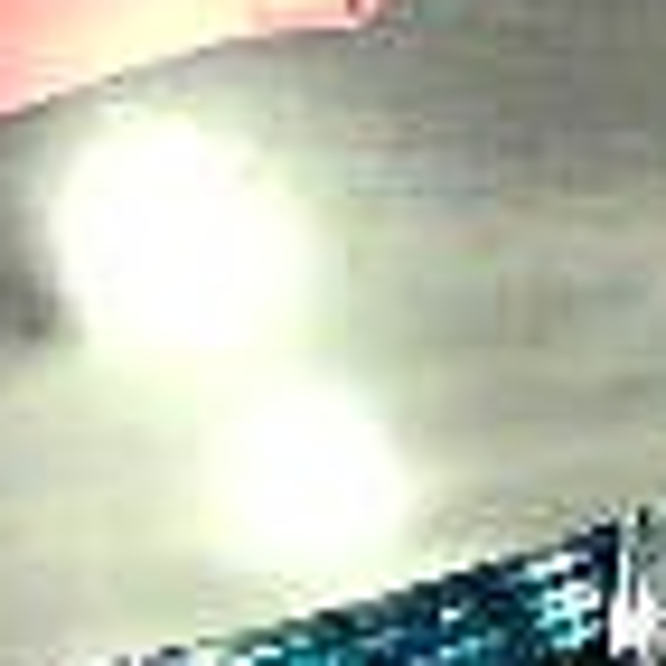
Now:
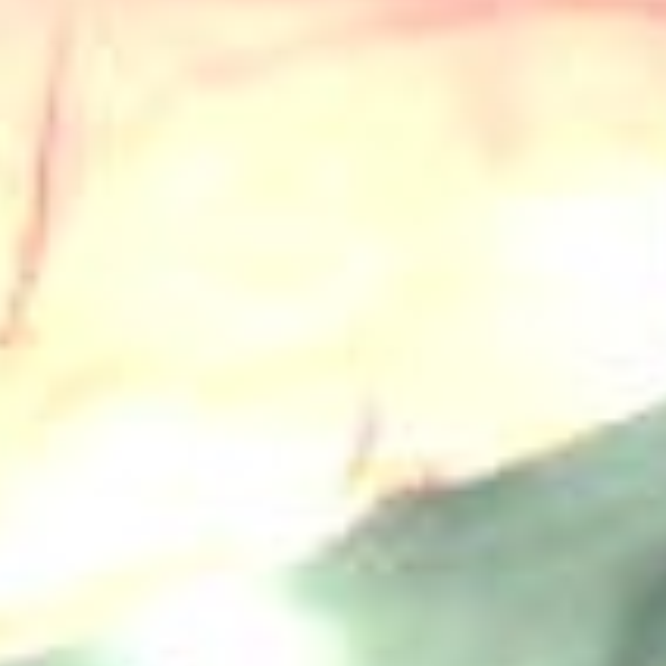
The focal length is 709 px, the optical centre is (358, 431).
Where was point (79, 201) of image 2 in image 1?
out of view
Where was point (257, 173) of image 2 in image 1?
out of view
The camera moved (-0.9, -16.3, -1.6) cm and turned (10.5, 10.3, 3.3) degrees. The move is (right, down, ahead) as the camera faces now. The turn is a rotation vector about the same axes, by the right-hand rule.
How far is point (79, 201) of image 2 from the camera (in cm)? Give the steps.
In image 1: out of view, so can't triangulate
Estimated depth ≈ 17.6 cm
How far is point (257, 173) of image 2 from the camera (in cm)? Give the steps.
In image 1: out of view, so can't triangulate
Estimated depth ≈ 21.2 cm
